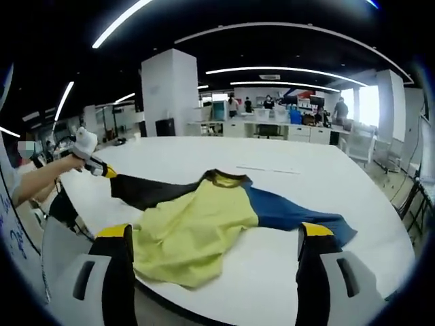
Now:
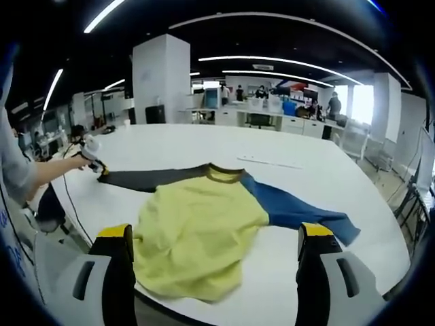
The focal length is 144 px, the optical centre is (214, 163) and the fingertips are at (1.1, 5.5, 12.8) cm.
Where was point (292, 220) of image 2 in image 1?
[282, 221]
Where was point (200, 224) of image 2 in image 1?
[195, 221]
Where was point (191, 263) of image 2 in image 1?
[178, 252]
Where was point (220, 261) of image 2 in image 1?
[203, 252]
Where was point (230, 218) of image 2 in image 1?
[223, 217]
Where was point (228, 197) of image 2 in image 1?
[227, 200]
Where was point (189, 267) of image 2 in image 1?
[176, 256]
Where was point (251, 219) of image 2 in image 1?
[240, 219]
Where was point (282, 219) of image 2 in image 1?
[271, 221]
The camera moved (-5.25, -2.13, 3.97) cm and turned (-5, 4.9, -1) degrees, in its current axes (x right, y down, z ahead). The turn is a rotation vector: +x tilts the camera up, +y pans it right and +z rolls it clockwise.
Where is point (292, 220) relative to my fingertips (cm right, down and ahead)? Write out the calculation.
Same point in image 1: (282, 221)
Lens distortion: too large to triangulate
Depth: about 28.5 cm
Right of the camera: about 18.4 cm
Down from the camera: about 13.5 cm
From the fingertips = (right, down, depth) - fingertips = (18.4, 13.5, 28.5) - (1.1, 5.5, 12.8) = (17.3, 8.0, 15.7) cm
If I closed now, would that point be between the fingertips? no
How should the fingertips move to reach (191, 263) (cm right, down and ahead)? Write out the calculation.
Same point in image 1: (178, 252)
Lens distortion: too large to triangulate
Depth: about 20.7 cm
Right of the camera: about -4.1 cm
Down from the camera: about 17.6 cm
From the fingertips = (right, down, depth) - fingertips = (-4.1, 17.6, 20.7) - (1.1, 5.5, 12.8) = (-5.2, 12.1, 7.9) cm
If I closed now, would that point be between the fingertips? no
